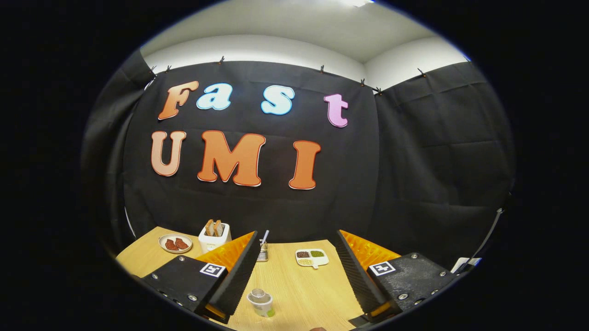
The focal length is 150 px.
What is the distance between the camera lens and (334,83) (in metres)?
0.935

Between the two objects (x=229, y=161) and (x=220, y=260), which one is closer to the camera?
(x=220, y=260)

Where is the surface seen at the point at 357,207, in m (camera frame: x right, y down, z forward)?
(0.394, 0.273, 0.931)

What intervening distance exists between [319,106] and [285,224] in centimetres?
85.1

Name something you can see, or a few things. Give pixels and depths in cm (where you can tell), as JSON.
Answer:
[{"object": "small metal rack", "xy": [262, 250]}, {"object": "bottle", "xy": [258, 293]}, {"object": "wooden table", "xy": [299, 289]}, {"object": "white toaster", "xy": [214, 241], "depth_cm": 45.4}]

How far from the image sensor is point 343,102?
36.72 inches

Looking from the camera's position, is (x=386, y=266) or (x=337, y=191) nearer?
(x=386, y=266)

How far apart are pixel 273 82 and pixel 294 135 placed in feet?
1.480

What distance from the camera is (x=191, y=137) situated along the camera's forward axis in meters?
0.679

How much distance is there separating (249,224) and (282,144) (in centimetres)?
54.3

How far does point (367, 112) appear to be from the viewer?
100.1cm

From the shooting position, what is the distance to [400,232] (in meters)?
0.736

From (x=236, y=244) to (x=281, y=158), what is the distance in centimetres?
71.4

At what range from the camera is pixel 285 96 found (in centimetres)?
82.7

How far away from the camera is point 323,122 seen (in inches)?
34.92

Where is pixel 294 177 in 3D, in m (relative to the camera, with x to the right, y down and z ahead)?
(-0.022, 0.039, 0.824)

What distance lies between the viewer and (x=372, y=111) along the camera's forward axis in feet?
3.323
